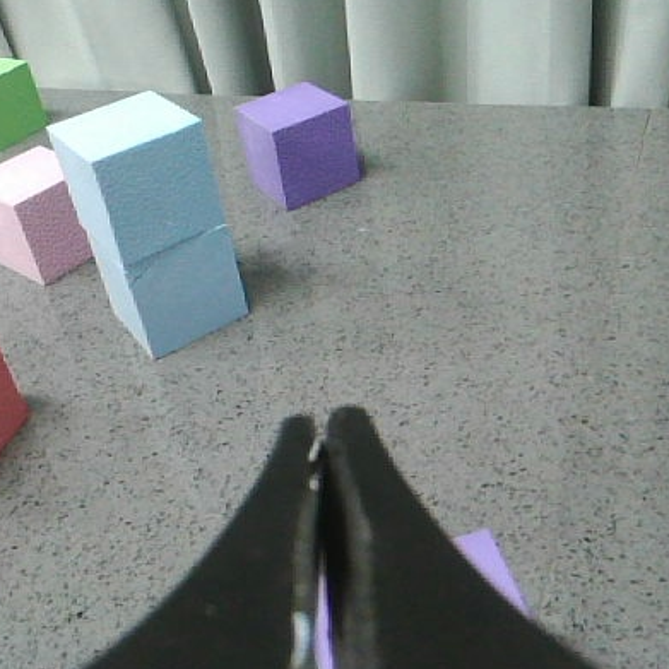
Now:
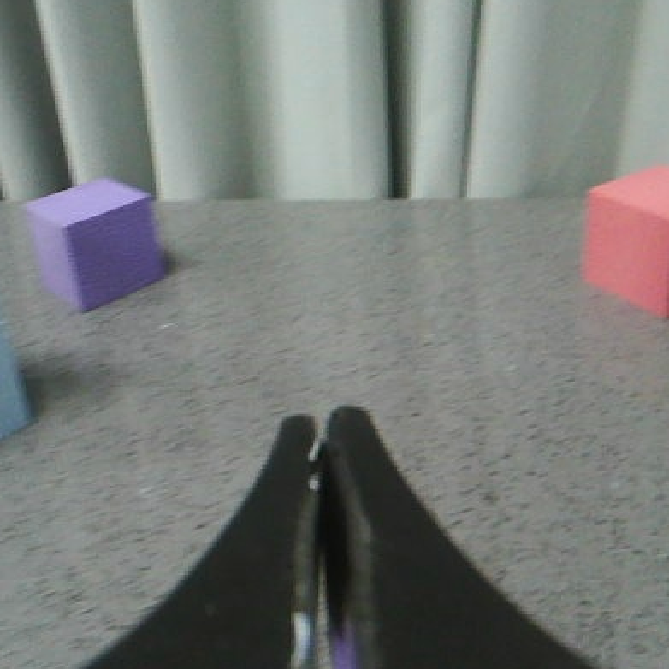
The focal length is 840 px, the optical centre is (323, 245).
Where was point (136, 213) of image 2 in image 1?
[336, 119]
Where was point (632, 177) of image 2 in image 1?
out of view
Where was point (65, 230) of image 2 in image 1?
[273, 135]
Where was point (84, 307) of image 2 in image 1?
[289, 205]
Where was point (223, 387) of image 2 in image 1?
[420, 294]
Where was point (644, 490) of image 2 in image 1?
out of view
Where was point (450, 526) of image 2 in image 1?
[644, 450]
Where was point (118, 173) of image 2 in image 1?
[314, 71]
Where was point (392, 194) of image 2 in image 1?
[591, 100]
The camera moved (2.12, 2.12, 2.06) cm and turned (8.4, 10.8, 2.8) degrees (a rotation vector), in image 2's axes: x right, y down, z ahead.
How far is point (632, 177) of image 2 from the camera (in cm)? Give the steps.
Same point in image 1: out of view, so can't triangulate
Depth by eye ≈ 49.8 cm
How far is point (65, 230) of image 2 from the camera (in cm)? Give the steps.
Same point in image 1: (273, 135)
Lens distortion: small
Without the rotation = (273, 135) rotated by (-8.4, -10.8, -2.8) degrees = (109, 264)
Parallax in x = 109 - 65 = 44 px
Pixels from centre = 109 - 323 = -214 px
Depth = (focal length · move right - pixels from centre · move ahead) / parallax = (840 · 2.12 - (-214) · 2.06) / 44 = (1780.8 - (-440.84)) / 44 = 2221.64 / 44 = 50.5 cm
